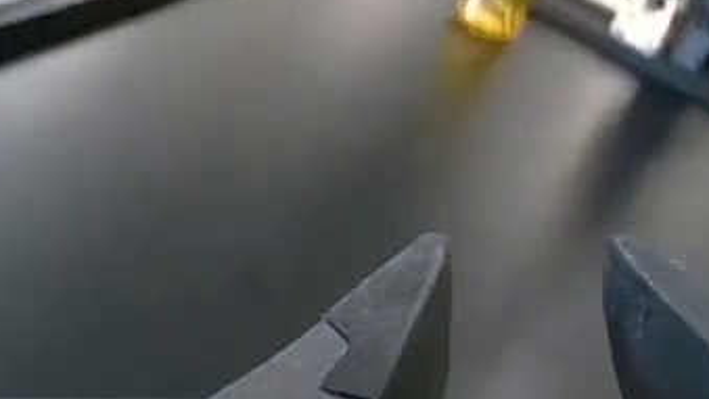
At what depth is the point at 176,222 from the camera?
369 mm

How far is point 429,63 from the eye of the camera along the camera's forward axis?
1.788ft

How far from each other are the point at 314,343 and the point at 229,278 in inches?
11.25

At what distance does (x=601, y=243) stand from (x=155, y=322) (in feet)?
0.889

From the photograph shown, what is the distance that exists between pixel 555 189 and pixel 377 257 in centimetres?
15.5

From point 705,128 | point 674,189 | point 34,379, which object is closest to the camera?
point 34,379

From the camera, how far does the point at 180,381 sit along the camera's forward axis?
308 mm

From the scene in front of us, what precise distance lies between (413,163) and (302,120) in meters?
0.078

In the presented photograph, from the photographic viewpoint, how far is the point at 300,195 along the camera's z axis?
40.3 centimetres

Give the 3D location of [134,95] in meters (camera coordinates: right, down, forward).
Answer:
(-0.130, -0.064, 0.435)

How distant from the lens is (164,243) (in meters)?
0.358

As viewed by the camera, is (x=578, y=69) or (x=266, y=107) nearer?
(x=266, y=107)

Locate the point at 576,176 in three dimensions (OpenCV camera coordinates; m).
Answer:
(0.162, -0.017, 0.477)

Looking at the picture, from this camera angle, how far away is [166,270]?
347 mm

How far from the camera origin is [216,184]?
1.296 ft

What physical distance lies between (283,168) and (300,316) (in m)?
0.107

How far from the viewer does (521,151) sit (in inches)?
19.10

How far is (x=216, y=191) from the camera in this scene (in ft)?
1.283

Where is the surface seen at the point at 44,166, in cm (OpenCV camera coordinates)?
(-15.6, -1.8, 37.9)

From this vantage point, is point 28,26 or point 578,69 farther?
point 578,69

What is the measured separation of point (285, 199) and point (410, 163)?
93 mm

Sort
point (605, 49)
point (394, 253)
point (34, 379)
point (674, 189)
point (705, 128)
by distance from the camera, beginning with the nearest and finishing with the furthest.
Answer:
point (34, 379) → point (394, 253) → point (674, 189) → point (705, 128) → point (605, 49)

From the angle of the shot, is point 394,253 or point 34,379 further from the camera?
point 394,253
